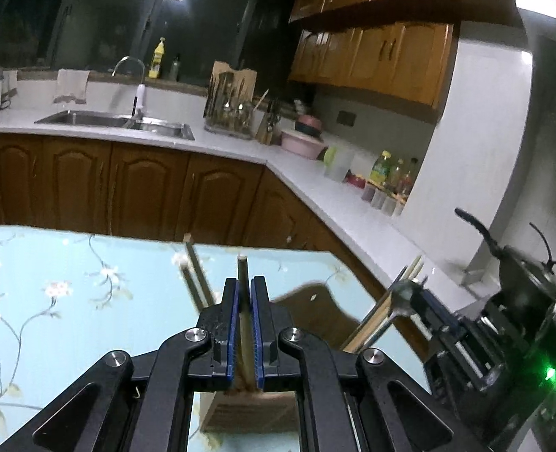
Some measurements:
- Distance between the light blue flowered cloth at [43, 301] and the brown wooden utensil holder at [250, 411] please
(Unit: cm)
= 31.7
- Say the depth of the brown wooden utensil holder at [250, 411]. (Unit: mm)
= 188
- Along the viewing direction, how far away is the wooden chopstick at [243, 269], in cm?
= 12.5
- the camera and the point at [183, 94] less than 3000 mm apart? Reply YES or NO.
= YES
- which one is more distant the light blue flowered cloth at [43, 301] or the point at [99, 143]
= point at [99, 143]
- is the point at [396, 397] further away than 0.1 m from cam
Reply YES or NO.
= NO
